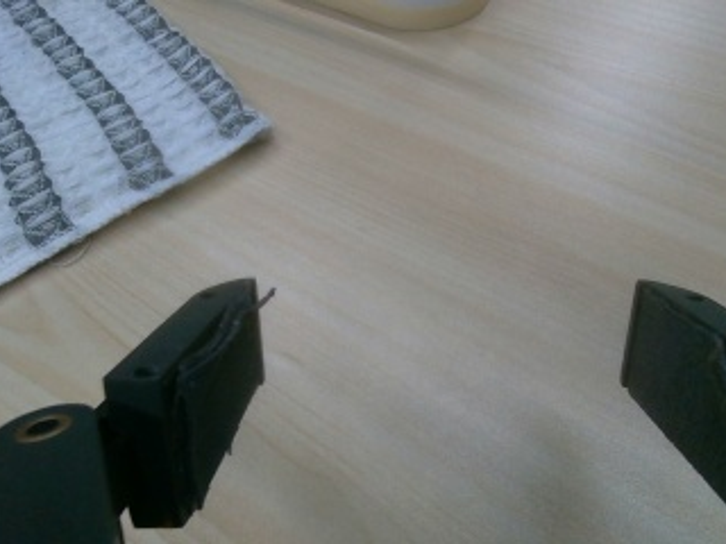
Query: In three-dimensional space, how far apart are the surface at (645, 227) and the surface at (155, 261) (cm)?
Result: That's roughly 15.4 cm.
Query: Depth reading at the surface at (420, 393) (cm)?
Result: About 12.8 cm.
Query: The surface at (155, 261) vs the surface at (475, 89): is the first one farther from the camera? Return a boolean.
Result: false
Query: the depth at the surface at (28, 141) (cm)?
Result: I'd say 19.7 cm.
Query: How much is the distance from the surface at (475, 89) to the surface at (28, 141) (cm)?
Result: Around 17.3 cm, point to point.
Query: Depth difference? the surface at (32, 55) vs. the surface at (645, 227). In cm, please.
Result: It's 8.3 cm farther away.
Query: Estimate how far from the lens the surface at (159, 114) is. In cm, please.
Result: The depth is 19.8 cm.
